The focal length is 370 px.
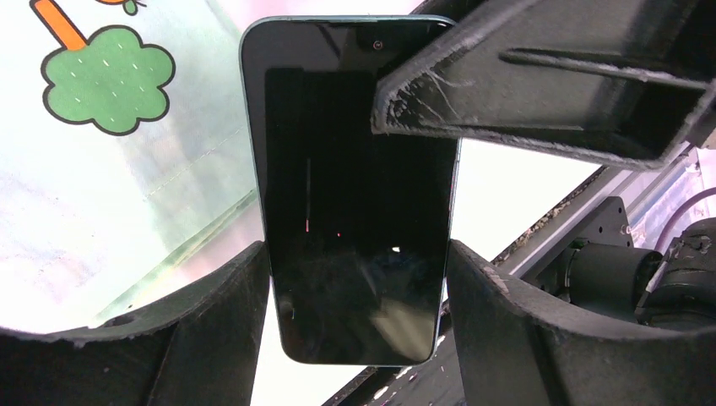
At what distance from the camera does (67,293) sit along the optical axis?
15.3 cm

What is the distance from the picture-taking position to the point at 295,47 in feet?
0.36

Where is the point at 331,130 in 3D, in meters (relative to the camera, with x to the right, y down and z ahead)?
(-0.011, -0.024, 0.120)

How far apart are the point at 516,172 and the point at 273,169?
0.24 metres

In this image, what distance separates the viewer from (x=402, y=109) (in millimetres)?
98

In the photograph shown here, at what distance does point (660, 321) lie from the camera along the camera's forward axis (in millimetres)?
240

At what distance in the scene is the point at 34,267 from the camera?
0.483ft

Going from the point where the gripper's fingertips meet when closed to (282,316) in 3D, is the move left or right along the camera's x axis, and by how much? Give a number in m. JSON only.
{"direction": "left", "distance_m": 0.031}

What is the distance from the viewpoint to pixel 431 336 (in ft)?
0.49

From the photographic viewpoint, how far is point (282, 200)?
0.431ft

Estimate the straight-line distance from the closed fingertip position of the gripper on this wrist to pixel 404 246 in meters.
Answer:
0.02

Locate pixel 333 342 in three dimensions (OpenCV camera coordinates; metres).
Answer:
(-0.012, 0.058, 0.152)

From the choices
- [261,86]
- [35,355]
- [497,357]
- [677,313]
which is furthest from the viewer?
[677,313]

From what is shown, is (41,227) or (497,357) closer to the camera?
(497,357)

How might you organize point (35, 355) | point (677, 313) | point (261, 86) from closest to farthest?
point (35, 355) → point (261, 86) → point (677, 313)

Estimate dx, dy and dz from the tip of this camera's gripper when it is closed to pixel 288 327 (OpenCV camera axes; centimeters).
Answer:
(-2.9, 3.2, 0.0)

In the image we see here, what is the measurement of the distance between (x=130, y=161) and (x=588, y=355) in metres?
0.18

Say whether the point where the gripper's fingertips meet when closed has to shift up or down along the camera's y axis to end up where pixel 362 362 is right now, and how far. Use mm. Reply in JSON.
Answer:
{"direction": "down", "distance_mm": 49}

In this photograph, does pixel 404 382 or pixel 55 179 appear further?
pixel 404 382

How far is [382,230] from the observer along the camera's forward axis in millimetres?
133

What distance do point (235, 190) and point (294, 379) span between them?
0.12 metres

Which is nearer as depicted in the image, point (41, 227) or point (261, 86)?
point (261, 86)

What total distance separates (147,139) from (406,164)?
12.3 cm

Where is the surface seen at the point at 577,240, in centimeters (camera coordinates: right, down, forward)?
(19.6, 3.3, 33.3)

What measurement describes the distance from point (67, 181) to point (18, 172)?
1.5cm

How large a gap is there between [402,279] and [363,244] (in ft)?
0.07

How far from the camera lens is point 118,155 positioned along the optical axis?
0.16 meters
